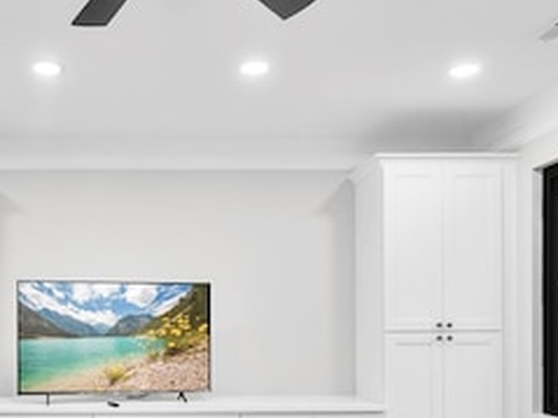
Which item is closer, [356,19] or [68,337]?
[356,19]

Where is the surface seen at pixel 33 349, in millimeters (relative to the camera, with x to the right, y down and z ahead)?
(-1455, 823, 4123)

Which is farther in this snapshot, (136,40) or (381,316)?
(381,316)

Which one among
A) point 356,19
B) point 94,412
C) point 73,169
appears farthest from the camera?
point 73,169

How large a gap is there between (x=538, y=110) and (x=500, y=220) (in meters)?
0.60

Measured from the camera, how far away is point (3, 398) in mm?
4224

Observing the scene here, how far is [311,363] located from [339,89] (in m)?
1.76

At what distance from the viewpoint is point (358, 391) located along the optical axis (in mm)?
4595

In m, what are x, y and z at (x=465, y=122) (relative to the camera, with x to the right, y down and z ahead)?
(1.05, -0.47, 4.64)

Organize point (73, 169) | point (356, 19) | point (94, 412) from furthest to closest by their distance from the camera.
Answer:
1. point (73, 169)
2. point (94, 412)
3. point (356, 19)

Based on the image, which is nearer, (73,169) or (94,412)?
(94,412)

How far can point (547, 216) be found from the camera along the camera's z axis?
434 cm

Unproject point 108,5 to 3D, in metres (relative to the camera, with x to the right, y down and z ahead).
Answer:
(-0.51, -0.59, 2.22)

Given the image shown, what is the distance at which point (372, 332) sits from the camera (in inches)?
172

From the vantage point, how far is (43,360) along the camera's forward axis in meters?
4.12

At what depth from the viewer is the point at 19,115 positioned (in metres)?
4.02

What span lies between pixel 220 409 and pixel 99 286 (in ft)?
3.49

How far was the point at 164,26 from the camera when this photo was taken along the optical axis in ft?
9.96

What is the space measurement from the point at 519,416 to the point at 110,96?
9.37 feet

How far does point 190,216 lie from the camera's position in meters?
4.72

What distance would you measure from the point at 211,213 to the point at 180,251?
31 centimetres

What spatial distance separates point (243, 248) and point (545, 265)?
1.73 meters

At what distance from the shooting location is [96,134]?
177 inches
